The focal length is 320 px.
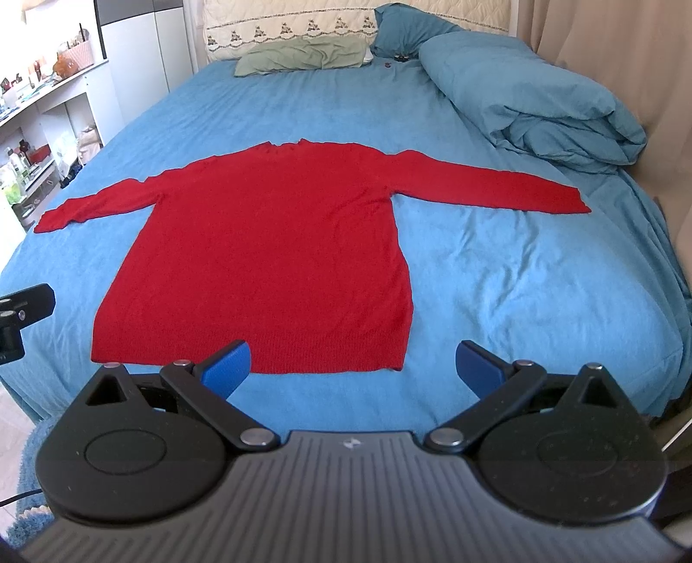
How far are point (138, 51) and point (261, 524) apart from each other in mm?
1820

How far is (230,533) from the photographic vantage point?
34 mm

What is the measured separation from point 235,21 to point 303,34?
1.433ft

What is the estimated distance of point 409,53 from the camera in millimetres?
1366

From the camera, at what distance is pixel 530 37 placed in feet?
2.744

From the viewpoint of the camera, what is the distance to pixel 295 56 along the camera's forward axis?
4.115ft

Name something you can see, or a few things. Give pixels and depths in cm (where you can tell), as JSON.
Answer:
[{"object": "rolled blue duvet", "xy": [532, 90], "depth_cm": 58.0}, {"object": "curtain", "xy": [606, 56]}, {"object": "blue bed sheet", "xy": [497, 282]}, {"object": "red long-sleeved sweater", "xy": [277, 256]}]

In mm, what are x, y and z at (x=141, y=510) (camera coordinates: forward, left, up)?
(33, 34, -38)

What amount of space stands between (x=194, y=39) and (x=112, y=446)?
2296 mm

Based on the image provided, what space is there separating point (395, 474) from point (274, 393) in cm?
28.3

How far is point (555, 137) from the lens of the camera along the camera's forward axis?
595 mm

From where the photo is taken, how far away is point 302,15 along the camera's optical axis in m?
1.340

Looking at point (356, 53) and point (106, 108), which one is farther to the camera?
point (356, 53)

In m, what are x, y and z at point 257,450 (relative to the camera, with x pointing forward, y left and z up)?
(0.056, 0.019, -0.035)

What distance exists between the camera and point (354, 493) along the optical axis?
0.045 meters

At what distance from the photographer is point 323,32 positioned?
4.616 ft

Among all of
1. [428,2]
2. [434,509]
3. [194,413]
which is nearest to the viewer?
[434,509]

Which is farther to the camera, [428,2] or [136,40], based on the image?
[428,2]
